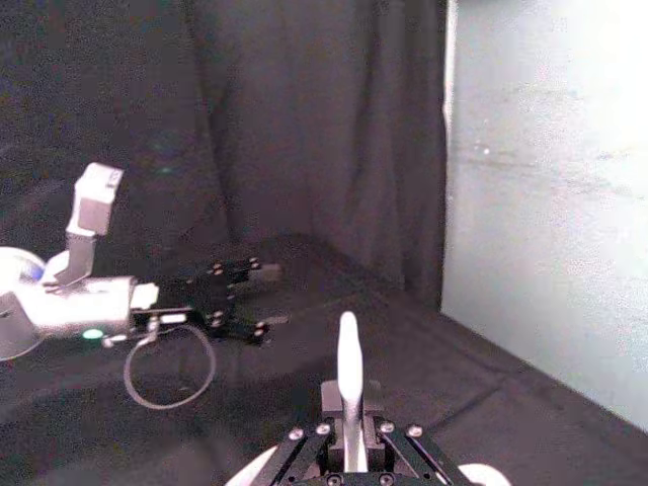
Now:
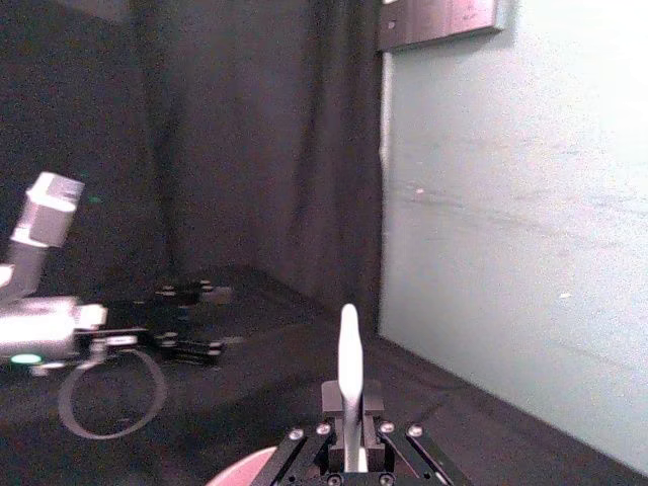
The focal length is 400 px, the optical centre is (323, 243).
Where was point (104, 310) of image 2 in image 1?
[158, 289]
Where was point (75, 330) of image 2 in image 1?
[131, 309]
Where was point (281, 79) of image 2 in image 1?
[333, 38]
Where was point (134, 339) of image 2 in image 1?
[185, 317]
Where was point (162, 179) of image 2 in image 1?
[218, 152]
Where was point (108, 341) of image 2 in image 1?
[162, 319]
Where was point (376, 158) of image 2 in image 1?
[438, 116]
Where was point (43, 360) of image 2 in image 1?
[106, 336]
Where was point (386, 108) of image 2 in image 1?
[449, 61]
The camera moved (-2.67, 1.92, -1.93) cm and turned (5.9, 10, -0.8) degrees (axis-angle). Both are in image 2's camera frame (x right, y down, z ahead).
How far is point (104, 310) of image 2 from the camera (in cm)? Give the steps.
Match in image 1: (158, 289)
Lens distortion: small
Corrected for the turn = (158, 289) rotated by (-5.9, -10, 0.8) degrees = (64, 335)
Parallax in x = 64 - 104 = -40 px
Pixels from centre = 64 - 323 = -259 px
Depth = (focal length * move right - pixels from centre * move ahead) / parallax = (400 * (-2.67) - (-259) * (-1.93)) / (-40) = (-1068 - 499.87) / (-40) = -1567.87 / (-40) = 39.2 cm
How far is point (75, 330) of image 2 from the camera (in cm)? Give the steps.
Match in image 1: (131, 309)
Lens distortion: small
Corrected for the turn = (131, 309) rotated by (-5.9, -10, 0.8) degrees = (29, 359)
Parallax in x = 29 - 75 = -46 px
Pixels from centre = 29 - 323 = -294 px
Depth = (focal length * move right - pixels from centre * move ahead) / parallax = (400 * (-2.67) - (-294) * (-1.93)) / (-46) = (-1068 - 567.42) / (-46) = -1635.42 / (-46) = 35.6 cm
